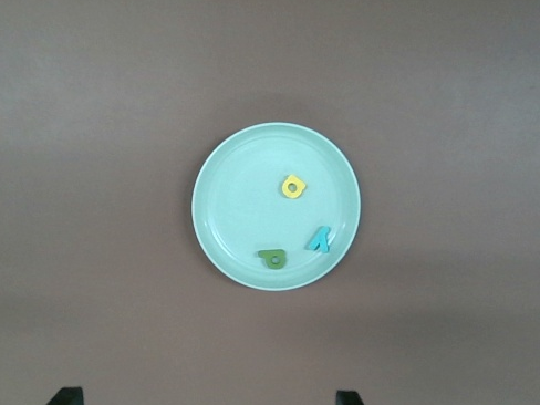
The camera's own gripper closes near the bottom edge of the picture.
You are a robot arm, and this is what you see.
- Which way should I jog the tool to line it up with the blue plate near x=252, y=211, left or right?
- Right.
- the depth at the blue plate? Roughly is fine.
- Around 52 cm.
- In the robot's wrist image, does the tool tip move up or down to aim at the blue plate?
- Up.
